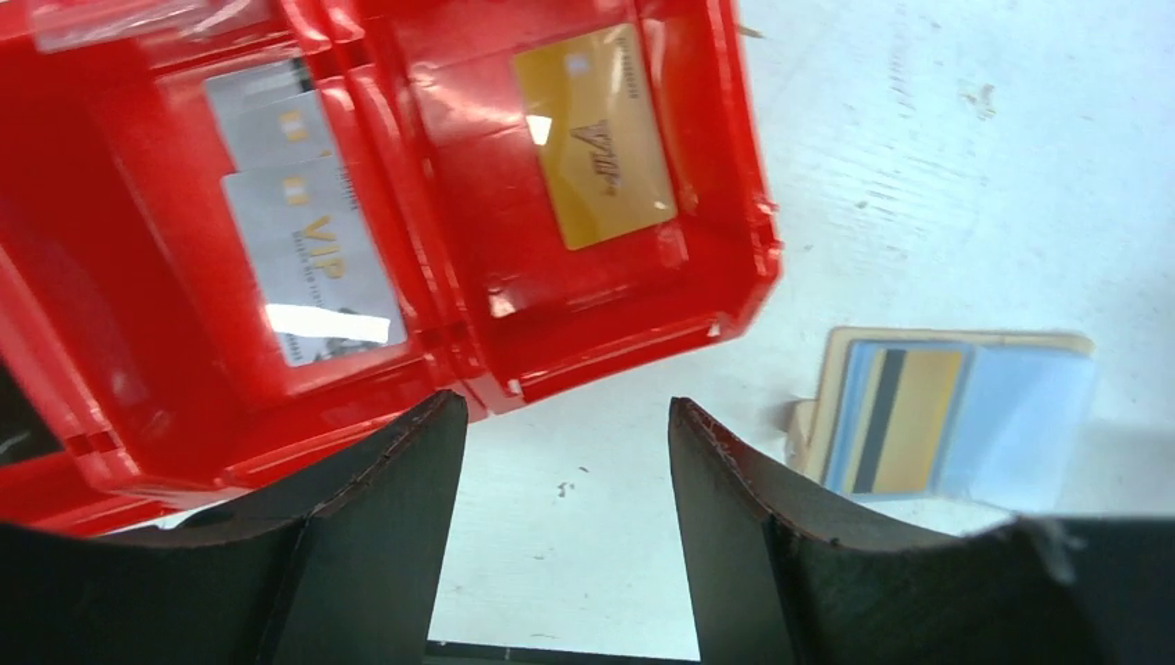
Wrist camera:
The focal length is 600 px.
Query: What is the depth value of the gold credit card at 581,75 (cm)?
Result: 25.5 cm
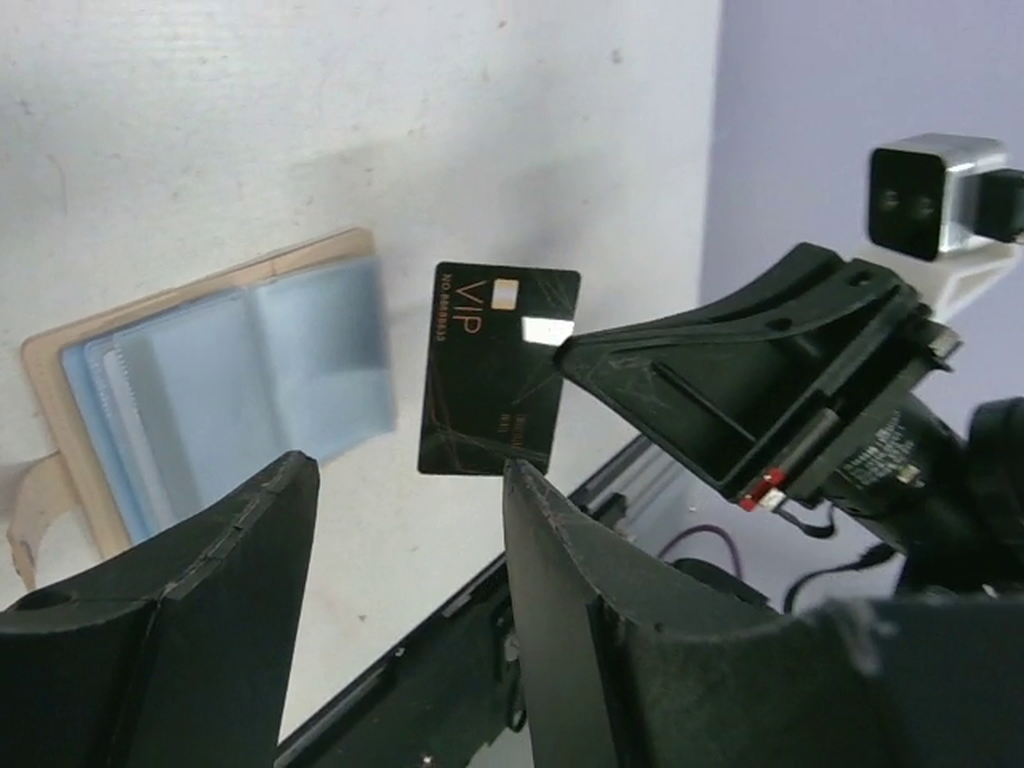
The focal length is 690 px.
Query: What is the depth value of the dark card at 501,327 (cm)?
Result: 25.6 cm
